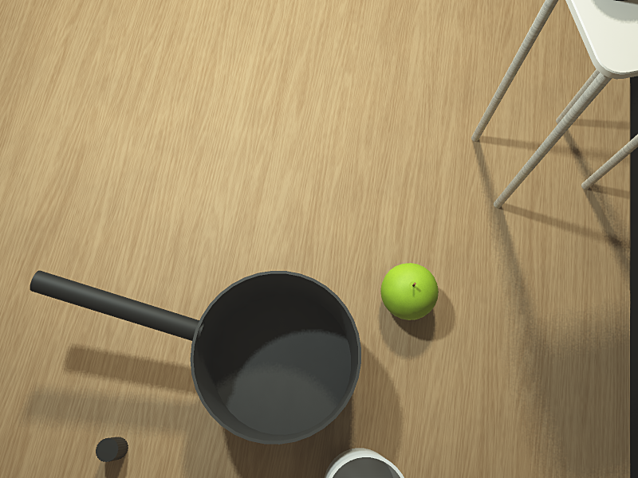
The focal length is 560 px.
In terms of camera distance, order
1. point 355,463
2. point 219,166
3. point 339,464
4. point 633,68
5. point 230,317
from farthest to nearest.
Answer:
point 219,166
point 230,317
point 355,463
point 339,464
point 633,68

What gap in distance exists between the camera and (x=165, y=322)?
21.97 inches

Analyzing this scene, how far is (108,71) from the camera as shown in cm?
76.2

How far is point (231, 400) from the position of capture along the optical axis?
62.8 cm

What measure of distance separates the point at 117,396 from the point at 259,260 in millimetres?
223

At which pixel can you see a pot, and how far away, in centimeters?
(253, 350), 64.4 centimeters

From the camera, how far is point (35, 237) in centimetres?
69.1

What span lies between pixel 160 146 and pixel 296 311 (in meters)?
0.283

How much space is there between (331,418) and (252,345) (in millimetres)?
151

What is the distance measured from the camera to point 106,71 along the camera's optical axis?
2.502ft

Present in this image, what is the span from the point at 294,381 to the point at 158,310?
0.580 feet

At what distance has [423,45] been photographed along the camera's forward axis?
30.41 inches

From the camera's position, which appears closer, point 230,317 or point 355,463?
point 355,463

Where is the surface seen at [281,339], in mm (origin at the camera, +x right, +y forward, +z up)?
(-43, 648, -117)

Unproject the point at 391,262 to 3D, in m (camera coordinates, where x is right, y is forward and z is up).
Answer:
(0.089, 0.679, -0.029)

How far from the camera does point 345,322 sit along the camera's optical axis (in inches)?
23.70

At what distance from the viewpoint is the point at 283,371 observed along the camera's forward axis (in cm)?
63.7

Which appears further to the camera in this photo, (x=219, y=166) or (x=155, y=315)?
(x=219, y=166)
